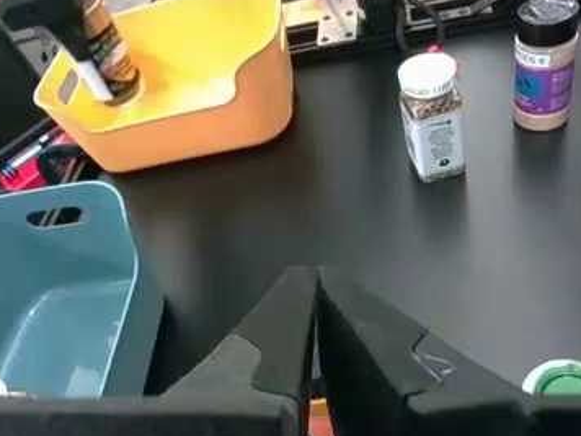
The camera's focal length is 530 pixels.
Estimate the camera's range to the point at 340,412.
8.5 centimetres.
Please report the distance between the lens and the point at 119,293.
49.1 centimetres.
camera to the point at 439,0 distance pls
65.2 centimetres.
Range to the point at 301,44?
67.9 centimetres.
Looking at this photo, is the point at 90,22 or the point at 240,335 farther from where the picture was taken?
The point at 90,22.
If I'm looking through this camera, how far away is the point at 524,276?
40.4 centimetres.
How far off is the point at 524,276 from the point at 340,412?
36.0 centimetres.
